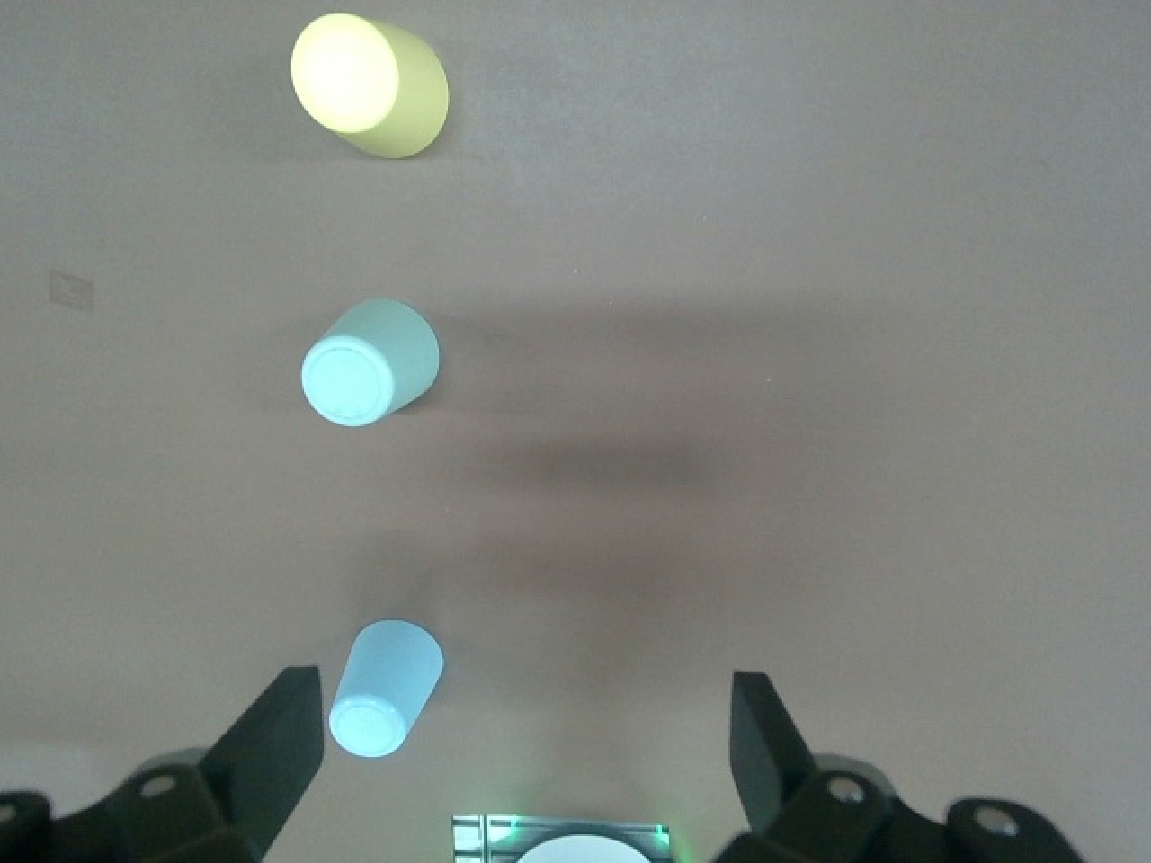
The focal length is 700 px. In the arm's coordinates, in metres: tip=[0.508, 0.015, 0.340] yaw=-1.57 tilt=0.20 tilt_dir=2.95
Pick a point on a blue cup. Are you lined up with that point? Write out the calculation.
Blue cup: pixel (385, 687)
Where the gripper would land: (578, 369)
Error right in the image: about -0.140 m
Error up in the image: about -0.220 m
Image right, in the arm's axes = (cos(yaw), sin(yaw)) = (cos(-1.57), sin(-1.57)) = (0.001, -1.000)
Image up, in the arm's axes = (-sin(yaw), cos(yaw)) = (1.000, 0.001)
Move = error right * image right + error up * image up = -0.140 * (0.001, -1.000) + (-0.220) * (1.000, 0.001) = (-0.220, 0.140) m
Target = tip + move = (0.508, 0.015) + (-0.220, 0.140) = (0.288, 0.155) m
Distance to move = sqrt((-0.220)^2 + 0.140^2) = 0.261 m
Lined up (within 0.02 m)? 0.261 >= 0.02, so no
